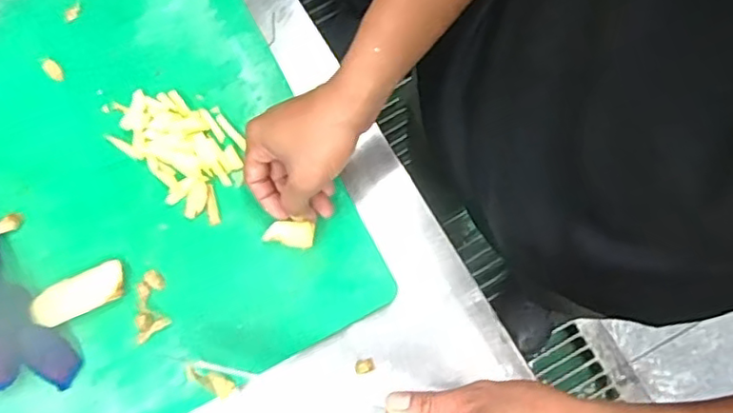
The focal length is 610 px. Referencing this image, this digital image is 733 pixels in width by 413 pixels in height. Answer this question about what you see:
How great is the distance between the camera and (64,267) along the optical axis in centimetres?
46.1

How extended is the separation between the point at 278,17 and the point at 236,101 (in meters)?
0.09

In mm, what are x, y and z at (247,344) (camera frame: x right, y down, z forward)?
(-88, 101, 449)

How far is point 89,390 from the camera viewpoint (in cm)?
44.3

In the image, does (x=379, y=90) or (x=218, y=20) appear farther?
(x=218, y=20)

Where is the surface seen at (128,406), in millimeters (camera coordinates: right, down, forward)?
(-173, 145, 440)

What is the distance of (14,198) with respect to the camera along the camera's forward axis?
47.5 cm

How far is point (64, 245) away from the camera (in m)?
0.47

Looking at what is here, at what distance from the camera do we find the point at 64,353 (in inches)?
17.53

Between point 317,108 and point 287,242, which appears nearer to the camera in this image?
point 317,108

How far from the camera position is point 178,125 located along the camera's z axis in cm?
47.6

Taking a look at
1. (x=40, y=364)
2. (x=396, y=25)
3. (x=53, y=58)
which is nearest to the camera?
(x=396, y=25)

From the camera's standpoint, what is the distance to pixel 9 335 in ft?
1.43

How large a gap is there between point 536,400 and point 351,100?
21.1 cm

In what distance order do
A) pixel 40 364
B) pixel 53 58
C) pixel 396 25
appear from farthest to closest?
1. pixel 53 58
2. pixel 40 364
3. pixel 396 25

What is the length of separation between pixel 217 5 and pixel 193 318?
25.9 cm

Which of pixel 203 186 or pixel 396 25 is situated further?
pixel 203 186

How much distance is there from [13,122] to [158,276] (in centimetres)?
17.8

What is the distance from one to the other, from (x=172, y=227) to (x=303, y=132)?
5.71 inches

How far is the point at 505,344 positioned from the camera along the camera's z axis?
46.0 centimetres

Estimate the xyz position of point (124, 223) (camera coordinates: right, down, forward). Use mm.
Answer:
(-188, 13, 471)

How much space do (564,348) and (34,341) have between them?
96.5 centimetres

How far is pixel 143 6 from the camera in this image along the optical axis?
1.678ft
